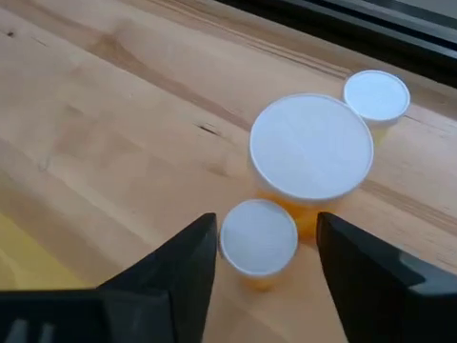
### With columns numbered from the right edge, is the column shift that would bring the white cap at x=310, y=143 to the centre positive or negative?
Positive.

### The white cap at x=310, y=143 would linger in the frame longest under a pan in which direction, left or right?
Right.

